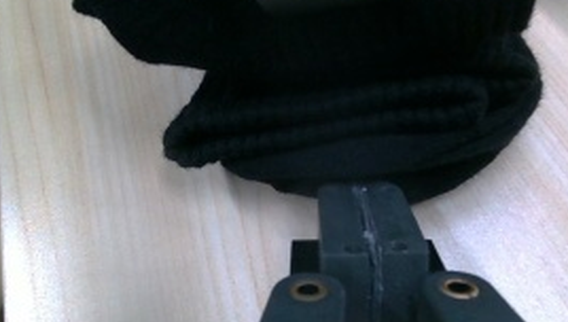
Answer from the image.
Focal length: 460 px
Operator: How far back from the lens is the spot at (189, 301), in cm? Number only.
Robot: 10.9
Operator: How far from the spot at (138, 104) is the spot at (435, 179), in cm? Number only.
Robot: 9.1
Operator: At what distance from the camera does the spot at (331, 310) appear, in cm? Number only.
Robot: 6.1
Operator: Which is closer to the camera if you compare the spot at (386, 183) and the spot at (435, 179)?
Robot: spot at (386, 183)
